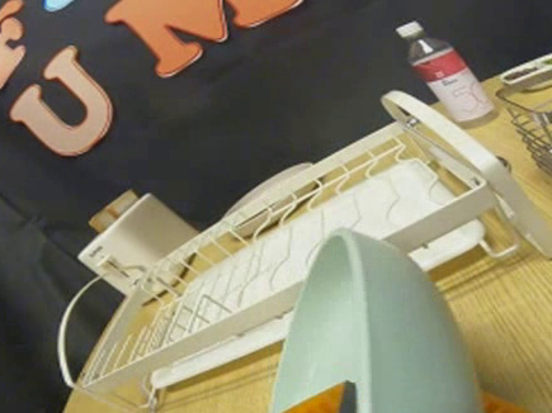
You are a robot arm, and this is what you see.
Does the spot at 154,63 fall at a range of less than 0.6 metres from the camera? Reply YES or NO.
NO
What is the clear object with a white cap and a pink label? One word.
Bottle
How far from the camera would you say the spot at 34,297 is, in meters? Use a full sentence.
Looking through the camera, the spot at 34,297 is about 0.95 metres away.
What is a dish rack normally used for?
It is used to hold washed dishes while they dry.
What depth does the camera see the spot at 321,32 at, in meters? Use a full sentence.
The distance from the camera to the spot at 321,32 comes out to 0.72 metres.
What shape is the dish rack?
The dish rack is roughly rectangular.
Which would the camera see as farther away: the spot at 144,37 or the bottle at pixel 444,74? Use a full sentence.
Looking at the spot at 144,37 and the bottle at pixel 444,74, the one further back is the spot at 144,37.
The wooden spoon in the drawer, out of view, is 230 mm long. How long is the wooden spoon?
230 mm
